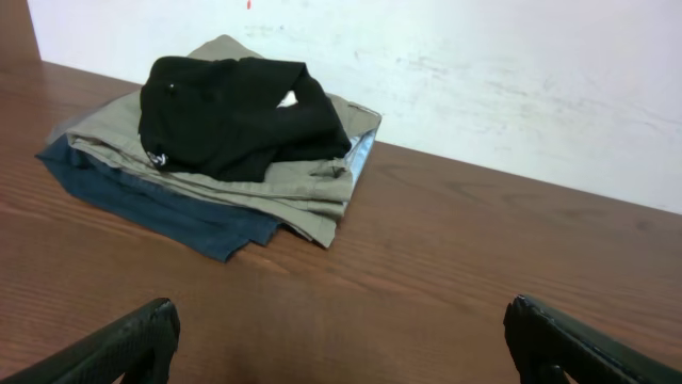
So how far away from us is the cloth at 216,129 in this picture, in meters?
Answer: 0.330m
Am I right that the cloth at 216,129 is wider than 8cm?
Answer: yes
